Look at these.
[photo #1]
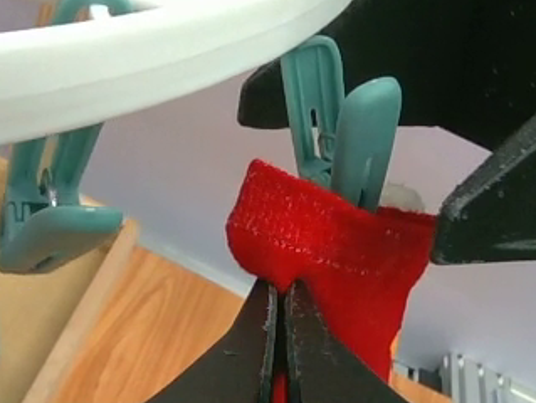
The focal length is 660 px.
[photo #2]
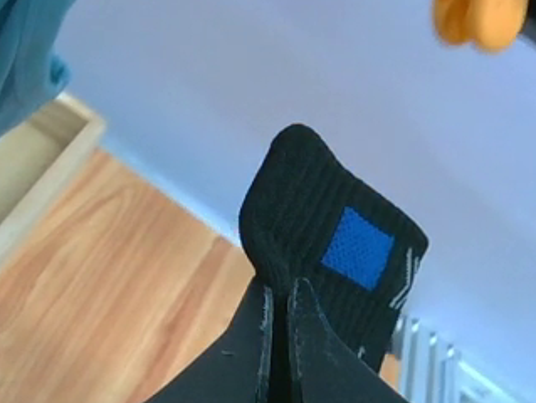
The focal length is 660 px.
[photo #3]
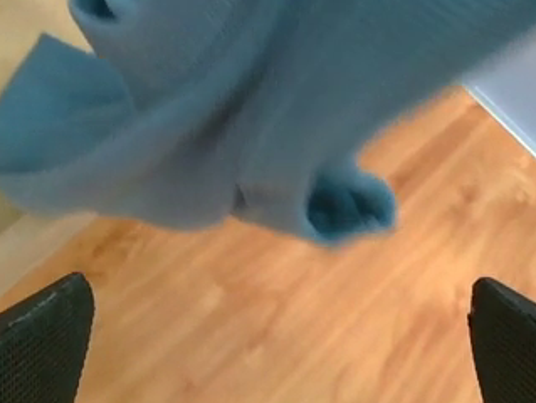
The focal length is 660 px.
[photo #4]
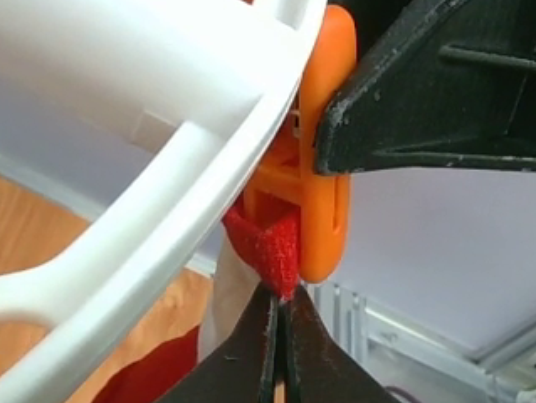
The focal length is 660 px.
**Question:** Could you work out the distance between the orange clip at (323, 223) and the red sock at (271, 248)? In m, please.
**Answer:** 0.011 metres

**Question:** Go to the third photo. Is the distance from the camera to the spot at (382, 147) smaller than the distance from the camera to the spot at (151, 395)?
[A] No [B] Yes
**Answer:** [A]

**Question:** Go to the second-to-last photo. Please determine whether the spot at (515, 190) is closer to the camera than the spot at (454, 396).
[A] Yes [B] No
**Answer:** [B]

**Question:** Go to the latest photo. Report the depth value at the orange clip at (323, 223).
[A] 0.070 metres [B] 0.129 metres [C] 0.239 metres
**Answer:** [B]

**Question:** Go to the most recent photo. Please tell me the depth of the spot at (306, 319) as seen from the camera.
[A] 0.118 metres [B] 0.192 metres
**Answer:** [A]

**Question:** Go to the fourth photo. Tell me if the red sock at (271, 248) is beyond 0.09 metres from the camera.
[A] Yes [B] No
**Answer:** [A]

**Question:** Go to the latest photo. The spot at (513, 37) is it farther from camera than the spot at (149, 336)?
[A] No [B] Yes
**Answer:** [A]

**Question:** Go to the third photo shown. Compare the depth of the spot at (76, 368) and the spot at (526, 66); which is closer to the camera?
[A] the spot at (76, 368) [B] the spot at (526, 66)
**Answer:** [A]

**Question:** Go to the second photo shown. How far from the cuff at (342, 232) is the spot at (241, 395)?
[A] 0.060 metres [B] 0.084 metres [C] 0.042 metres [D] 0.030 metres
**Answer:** [B]

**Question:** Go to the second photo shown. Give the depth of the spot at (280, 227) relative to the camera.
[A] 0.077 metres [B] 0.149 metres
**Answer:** [B]

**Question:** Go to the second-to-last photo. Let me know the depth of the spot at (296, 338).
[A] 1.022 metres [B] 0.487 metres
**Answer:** [B]

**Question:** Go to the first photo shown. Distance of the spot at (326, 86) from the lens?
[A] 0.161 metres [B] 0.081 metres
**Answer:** [A]

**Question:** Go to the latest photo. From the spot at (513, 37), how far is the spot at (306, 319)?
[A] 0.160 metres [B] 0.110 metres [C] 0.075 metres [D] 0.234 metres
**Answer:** [C]

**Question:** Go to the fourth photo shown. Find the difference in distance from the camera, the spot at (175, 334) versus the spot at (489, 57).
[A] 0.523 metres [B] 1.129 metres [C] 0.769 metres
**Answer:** [A]

